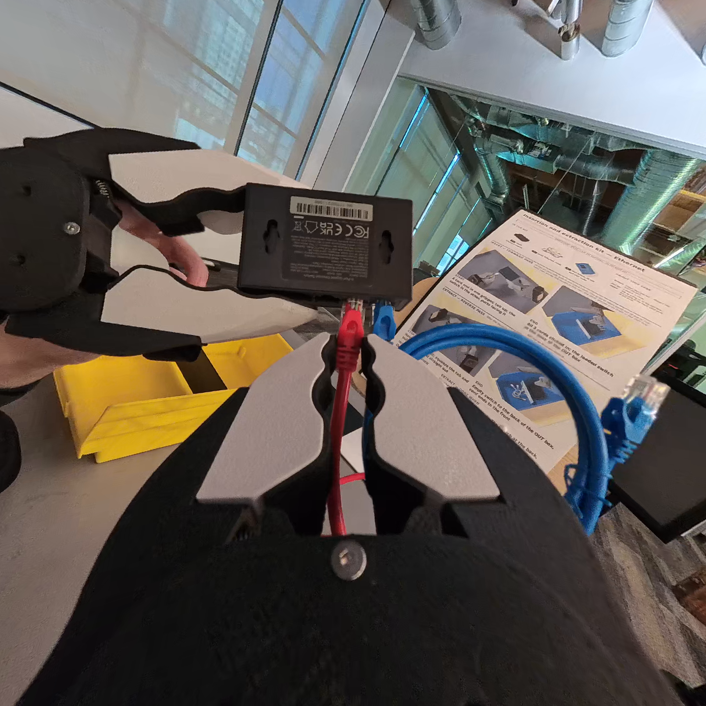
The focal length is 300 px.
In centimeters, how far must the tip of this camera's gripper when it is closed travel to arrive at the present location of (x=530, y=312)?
39.8

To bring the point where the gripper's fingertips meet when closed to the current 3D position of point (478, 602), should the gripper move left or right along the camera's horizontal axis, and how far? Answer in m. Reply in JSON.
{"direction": "right", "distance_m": 0.021}

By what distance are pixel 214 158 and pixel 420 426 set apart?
0.157m

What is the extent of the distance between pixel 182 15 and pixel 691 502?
11.296 ft

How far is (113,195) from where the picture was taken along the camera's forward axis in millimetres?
143

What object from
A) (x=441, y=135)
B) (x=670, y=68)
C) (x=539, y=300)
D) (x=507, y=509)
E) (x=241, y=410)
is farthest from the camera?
(x=441, y=135)

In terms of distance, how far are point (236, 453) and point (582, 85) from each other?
3.279 metres

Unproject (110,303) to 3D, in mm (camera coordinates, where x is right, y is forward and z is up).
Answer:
(-104, 127, 21)

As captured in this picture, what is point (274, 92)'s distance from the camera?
2.606 m

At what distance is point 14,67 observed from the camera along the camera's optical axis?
1642mm

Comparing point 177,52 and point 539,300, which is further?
point 177,52

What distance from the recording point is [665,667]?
1.463 meters

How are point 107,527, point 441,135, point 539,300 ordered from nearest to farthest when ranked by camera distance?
point 107,527 → point 539,300 → point 441,135

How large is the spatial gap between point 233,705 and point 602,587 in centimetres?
5.9

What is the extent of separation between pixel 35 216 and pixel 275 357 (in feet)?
1.448

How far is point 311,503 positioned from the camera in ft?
0.245

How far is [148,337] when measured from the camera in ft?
0.422

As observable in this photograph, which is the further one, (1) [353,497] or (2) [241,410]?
(1) [353,497]

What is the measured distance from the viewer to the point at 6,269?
119mm

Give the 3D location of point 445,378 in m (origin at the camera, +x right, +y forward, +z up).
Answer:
(0.142, 0.454, -0.039)

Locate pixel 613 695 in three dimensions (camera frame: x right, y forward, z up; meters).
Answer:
(0.033, 0.038, -0.043)

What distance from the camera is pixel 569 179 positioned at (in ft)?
14.274

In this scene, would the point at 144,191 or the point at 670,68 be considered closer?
the point at 144,191

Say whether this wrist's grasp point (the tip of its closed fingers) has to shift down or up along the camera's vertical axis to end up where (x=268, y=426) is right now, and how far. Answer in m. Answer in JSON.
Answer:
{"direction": "down", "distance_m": 0.027}

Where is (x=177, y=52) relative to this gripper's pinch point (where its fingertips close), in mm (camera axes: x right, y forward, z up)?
(-1214, 1909, 2075)

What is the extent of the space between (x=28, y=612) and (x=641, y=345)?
677mm

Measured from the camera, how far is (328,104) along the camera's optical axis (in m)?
2.916
